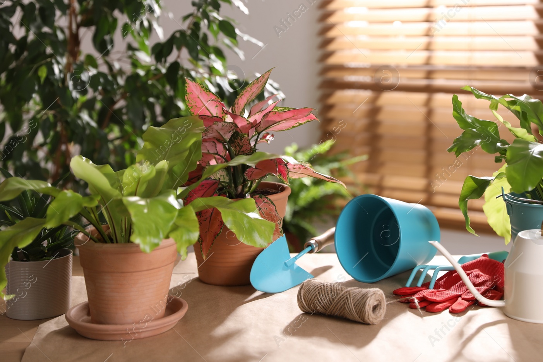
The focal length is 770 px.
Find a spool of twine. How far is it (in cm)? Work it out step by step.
Pixel: (342, 301)
Edges: (297, 294), (386, 309)
Apparent size = √((386 - 297)² + (309 - 294)²) = 90 px
Actual size ≈ 12.9 cm
Distance = focal length · actual size / apparent size = 770 · 12.9 / 90 = 110.4 cm
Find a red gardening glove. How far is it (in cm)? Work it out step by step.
Pixel: (456, 287)
Edges: (401, 301), (502, 274)
Apparent size = √((502 - 401)² + (301 - 274)²) = 105 px
Actual size ≈ 16.2 cm
Distance = focal length · actual size / apparent size = 770 · 16.2 / 105 = 118.8 cm
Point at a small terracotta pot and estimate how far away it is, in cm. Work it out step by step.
Pixel: (233, 251)
Edges: (207, 282), (288, 187)
Apparent size = √((288 - 207)² + (282 - 187)²) = 125 px
Actual size ≈ 20.2 cm
Distance = focal length · actual size / apparent size = 770 · 20.2 / 125 = 124.4 cm
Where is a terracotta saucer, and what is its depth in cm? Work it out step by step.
Pixel: (127, 330)
Edges: (71, 326), (184, 314)
Apparent size = √((184 - 71)² + (326 - 314)²) = 114 px
Actual size ≈ 15.8 cm
Distance = focal length · actual size / apparent size = 770 · 15.8 / 114 = 106.7 cm
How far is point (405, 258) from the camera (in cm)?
123.6
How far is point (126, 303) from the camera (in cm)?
106.1
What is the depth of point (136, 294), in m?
1.062
